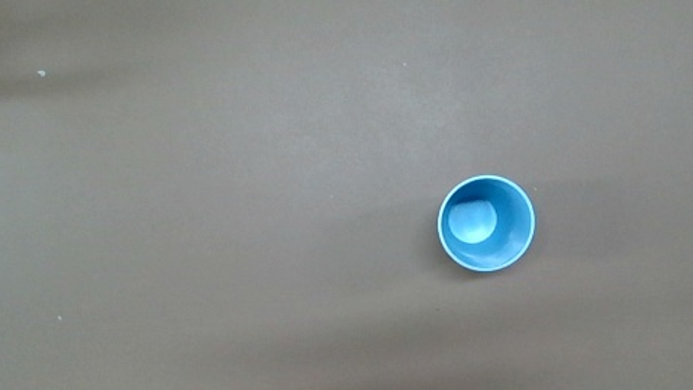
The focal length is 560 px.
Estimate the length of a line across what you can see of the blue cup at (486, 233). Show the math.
Actual span ≈ 8.5 cm
Opposite edges: (486, 176), (486, 270)
Span in pixels = 270 - 176 = 94 px
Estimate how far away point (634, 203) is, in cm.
56.3
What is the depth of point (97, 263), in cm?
58.2
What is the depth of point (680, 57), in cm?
54.3
